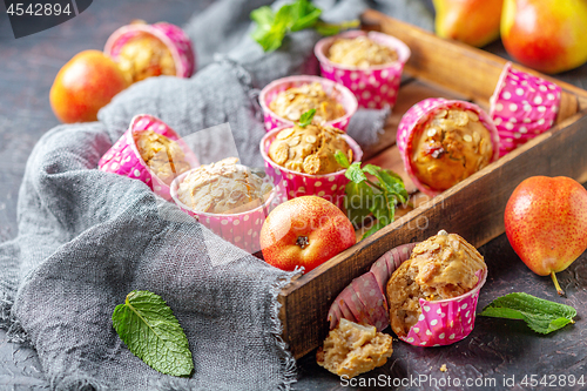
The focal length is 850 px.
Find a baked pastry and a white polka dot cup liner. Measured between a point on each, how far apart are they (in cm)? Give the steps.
Baked pastry: at (431, 277), depth ≈ 52.7 cm
White polka dot cup liner: at (432, 311), depth ≈ 52.7 cm
Offset across the image ≈ 2.1 cm
Depth offset = 52.7 − 52.7 = 0.0 cm
Distance = √(offset across the image² + depth offset²) = √(2.1² + 0.0²) = 2.1 cm
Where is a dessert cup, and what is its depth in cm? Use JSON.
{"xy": [133, 159], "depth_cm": 60.5}
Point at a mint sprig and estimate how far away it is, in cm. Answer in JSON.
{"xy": [531, 311], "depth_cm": 56.1}
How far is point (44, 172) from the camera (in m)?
0.606
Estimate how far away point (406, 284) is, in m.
0.545
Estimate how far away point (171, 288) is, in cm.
54.4
